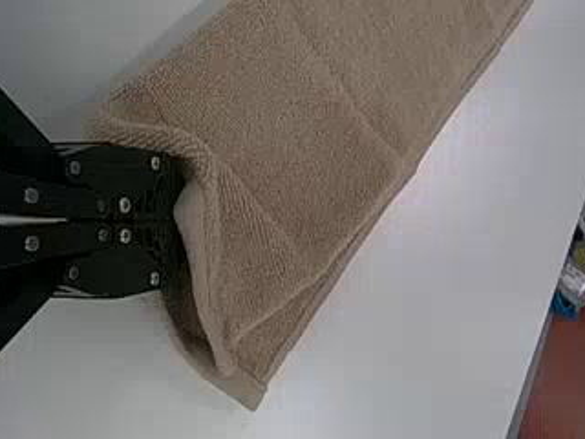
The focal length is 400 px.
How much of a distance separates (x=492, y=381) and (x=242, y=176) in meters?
0.302

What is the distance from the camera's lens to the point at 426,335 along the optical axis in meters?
0.312

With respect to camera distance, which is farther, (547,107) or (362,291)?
(547,107)

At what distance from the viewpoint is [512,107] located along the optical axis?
1.265ft

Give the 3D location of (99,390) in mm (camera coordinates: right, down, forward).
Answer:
(-94, 84, 202)

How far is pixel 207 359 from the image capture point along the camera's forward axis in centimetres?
22.1

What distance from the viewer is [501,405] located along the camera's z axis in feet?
1.180

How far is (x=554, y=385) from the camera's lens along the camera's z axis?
1932mm

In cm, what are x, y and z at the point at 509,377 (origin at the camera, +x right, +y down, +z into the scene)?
(21.1, 15.4, 36.7)

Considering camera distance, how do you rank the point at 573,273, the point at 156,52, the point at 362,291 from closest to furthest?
the point at 156,52, the point at 362,291, the point at 573,273

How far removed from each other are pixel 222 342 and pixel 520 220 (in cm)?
32.4

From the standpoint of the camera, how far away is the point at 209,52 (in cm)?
22.9

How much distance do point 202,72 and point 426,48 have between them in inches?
7.54

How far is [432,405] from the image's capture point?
31.3 cm

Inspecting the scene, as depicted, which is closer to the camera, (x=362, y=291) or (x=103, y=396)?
(x=103, y=396)

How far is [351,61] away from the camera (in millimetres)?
275

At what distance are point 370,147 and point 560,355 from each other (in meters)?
2.301

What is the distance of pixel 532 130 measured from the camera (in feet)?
1.327

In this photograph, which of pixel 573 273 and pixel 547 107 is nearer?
pixel 547 107

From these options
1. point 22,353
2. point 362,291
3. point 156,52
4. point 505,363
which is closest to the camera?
point 22,353

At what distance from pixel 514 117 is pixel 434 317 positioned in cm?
22.7

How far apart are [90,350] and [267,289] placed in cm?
9.3

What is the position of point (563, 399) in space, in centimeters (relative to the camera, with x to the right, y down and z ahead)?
(144.8, 96.3, 198.2)
